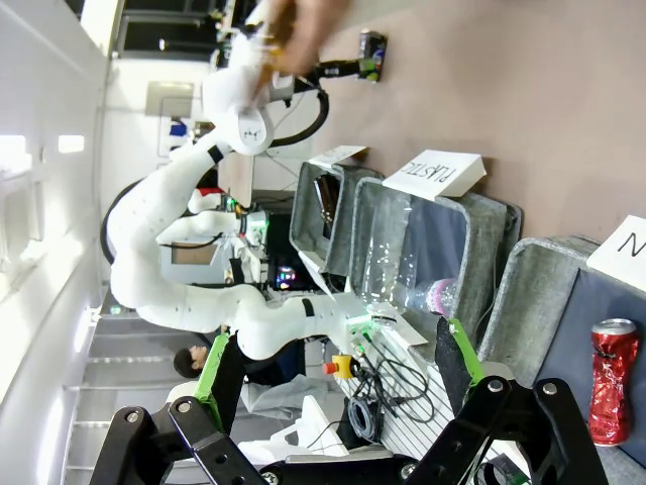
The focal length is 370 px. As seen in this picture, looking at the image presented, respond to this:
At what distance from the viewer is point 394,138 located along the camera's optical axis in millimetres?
693

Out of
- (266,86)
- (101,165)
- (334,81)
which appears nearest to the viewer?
(266,86)

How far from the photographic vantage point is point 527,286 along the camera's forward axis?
1.208ft

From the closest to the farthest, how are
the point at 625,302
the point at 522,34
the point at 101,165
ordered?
the point at 625,302 < the point at 522,34 < the point at 101,165

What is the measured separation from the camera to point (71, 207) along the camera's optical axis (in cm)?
364.2

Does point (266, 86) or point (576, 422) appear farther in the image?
point (266, 86)

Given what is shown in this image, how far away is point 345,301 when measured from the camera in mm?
1001

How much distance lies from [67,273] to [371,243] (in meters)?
3.987

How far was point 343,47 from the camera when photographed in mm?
869

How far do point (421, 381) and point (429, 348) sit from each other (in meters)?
0.367

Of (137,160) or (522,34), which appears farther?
(137,160)

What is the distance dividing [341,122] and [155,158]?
16.898 ft

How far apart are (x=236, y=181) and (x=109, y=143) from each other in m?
4.117

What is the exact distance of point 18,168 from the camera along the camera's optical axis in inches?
86.27

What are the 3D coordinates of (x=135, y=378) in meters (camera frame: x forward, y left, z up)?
(3.590, 2.097, -1.440)

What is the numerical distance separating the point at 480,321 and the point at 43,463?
321.5cm

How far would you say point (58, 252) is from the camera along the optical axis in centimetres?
312.5

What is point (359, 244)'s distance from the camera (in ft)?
2.219

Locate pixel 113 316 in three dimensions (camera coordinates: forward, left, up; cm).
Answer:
(470.7, 304.5, -97.5)

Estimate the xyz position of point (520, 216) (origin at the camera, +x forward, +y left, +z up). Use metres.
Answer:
(0.427, -0.253, 0.042)

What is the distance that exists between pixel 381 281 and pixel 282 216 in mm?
1371

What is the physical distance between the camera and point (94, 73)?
4.040 meters
